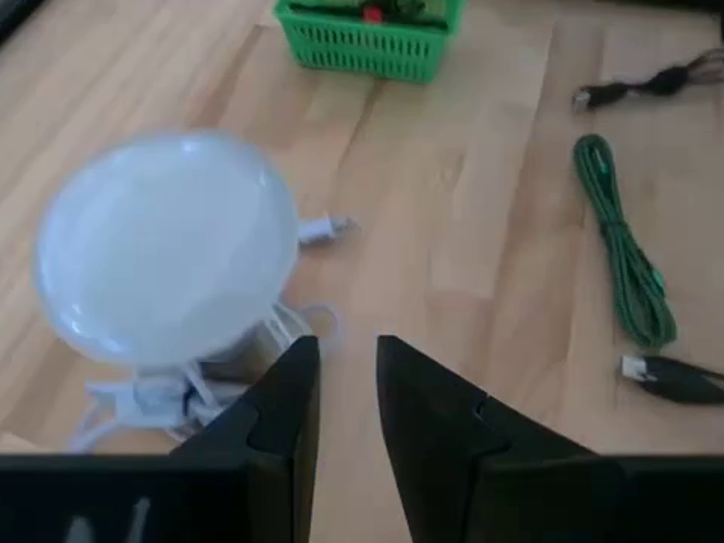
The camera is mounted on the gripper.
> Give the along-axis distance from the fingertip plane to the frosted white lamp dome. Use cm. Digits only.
5.3
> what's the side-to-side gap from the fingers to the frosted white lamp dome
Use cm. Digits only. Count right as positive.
-5.4
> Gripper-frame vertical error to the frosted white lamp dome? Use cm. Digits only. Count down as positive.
-1.0
